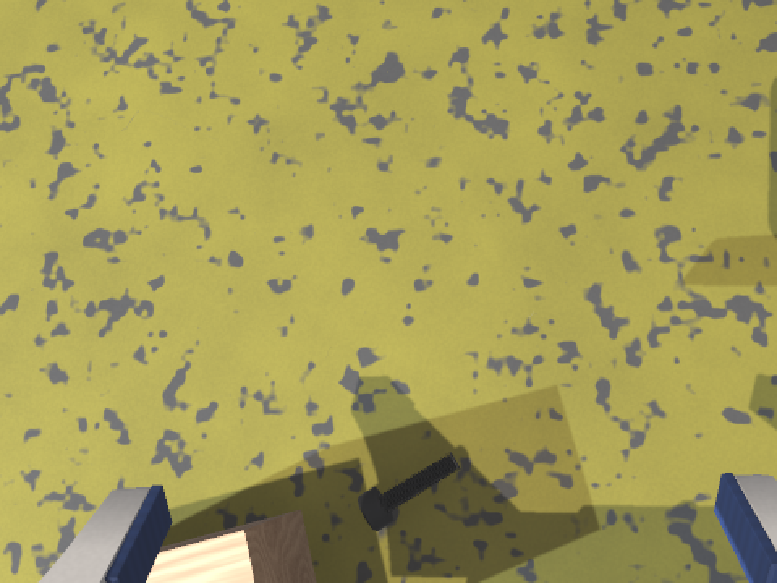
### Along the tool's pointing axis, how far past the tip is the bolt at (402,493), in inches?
1.7 inches.

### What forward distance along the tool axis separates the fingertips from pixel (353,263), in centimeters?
8.6 centimeters.

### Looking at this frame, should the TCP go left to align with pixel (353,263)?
Yes.

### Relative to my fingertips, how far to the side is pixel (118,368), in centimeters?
Left: 8.5 centimeters.

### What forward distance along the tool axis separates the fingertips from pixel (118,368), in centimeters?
7.4 centimeters.

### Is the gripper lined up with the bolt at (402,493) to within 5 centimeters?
Yes.

